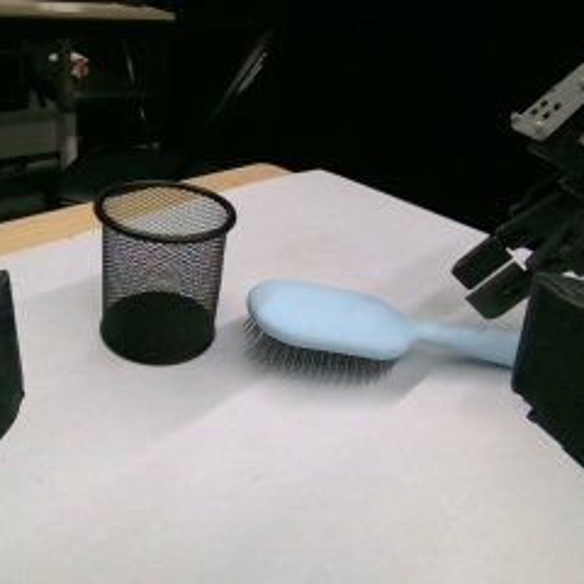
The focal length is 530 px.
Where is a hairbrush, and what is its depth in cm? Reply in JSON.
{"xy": [351, 327], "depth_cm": 35.7}
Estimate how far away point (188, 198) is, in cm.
37.3
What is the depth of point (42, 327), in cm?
37.7
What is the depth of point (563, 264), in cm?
32.2
